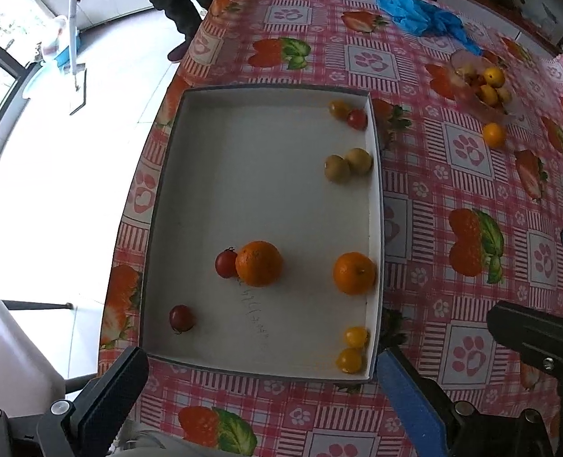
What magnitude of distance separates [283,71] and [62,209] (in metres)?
1.229

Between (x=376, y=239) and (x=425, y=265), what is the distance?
68 millimetres

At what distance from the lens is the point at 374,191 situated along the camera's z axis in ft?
0.874

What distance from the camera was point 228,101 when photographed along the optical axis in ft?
1.019

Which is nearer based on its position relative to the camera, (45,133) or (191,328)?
(191,328)

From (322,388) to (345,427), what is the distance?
51 millimetres

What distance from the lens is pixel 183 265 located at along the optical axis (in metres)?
0.269

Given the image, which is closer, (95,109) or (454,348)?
(454,348)

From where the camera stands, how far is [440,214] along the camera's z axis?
274 millimetres

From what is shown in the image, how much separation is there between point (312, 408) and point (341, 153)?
0.267 meters

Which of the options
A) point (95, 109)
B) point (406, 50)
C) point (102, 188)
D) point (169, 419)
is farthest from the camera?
point (95, 109)

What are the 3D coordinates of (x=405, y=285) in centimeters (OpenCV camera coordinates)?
(12.5, 5.4, 25.7)

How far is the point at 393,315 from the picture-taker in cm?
24.9

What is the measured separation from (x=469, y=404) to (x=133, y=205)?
311mm

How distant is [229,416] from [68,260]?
111.5 cm

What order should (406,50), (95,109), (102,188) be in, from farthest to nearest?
(95,109) → (102,188) → (406,50)

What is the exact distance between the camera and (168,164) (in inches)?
10.80

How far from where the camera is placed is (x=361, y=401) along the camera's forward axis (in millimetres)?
227

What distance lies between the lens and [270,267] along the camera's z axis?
9.20 inches

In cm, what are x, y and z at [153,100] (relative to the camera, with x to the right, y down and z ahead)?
(-59.9, -64.3, 115.1)

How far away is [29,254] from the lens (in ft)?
3.166

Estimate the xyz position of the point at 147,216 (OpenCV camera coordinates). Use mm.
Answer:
(-145, -16, 281)
